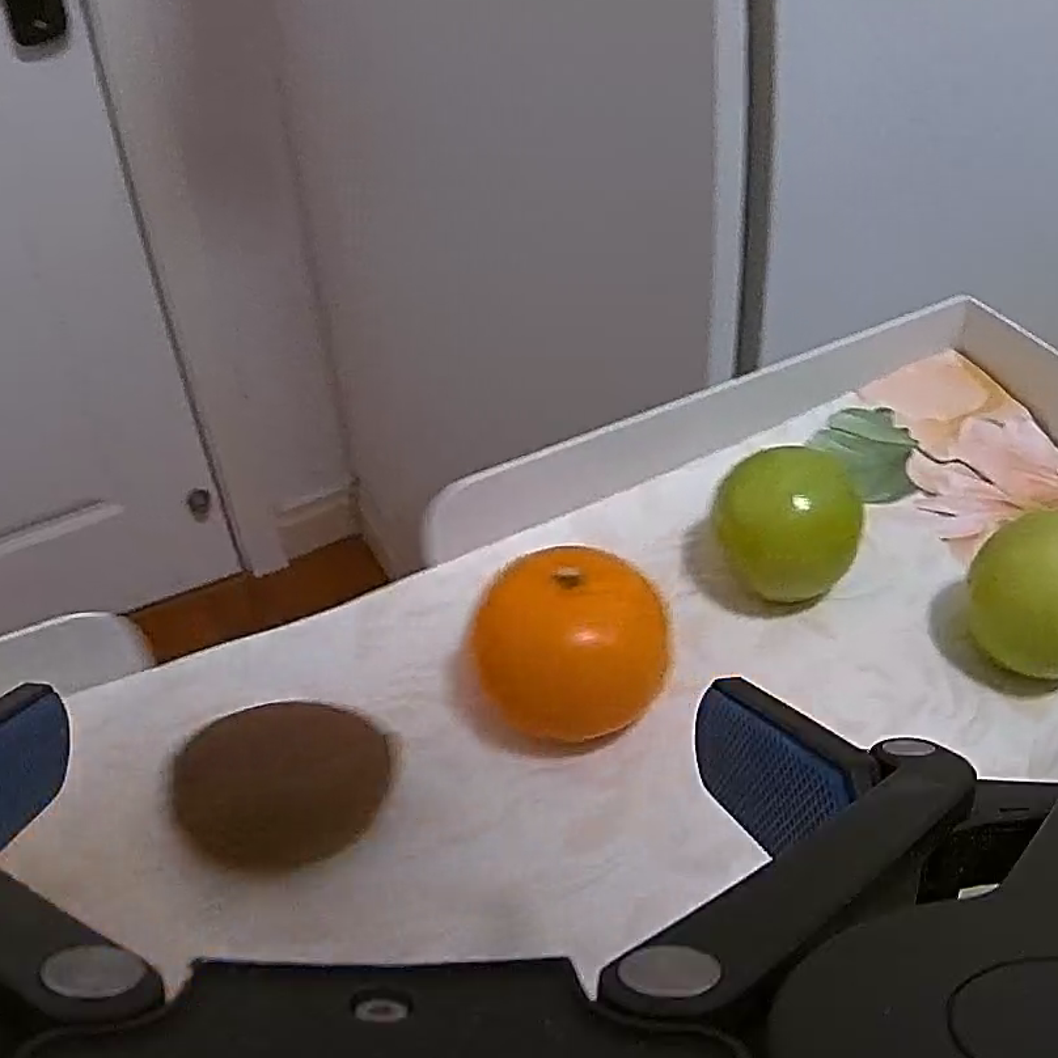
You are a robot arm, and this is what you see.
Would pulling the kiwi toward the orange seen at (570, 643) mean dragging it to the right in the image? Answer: Yes
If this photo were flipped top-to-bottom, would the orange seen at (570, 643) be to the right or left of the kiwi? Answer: Right
